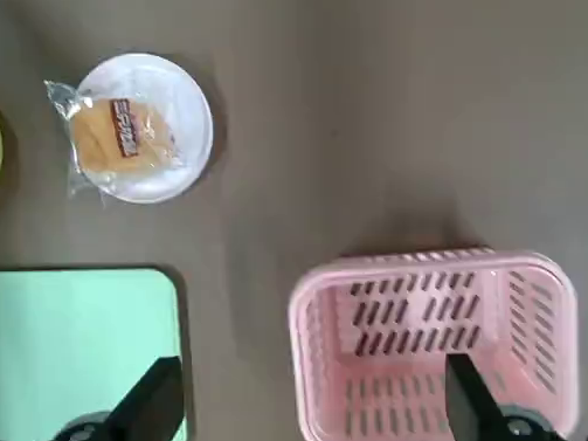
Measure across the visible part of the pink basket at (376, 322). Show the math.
True span ≈ 27.7 cm
Edges: (293, 367), (577, 345)
Span in pixels = √((577 - 293)² + (367 - 345)²) = 285 px
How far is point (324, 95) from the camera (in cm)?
56.5
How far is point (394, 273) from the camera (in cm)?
42.8
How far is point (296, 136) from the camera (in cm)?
57.2
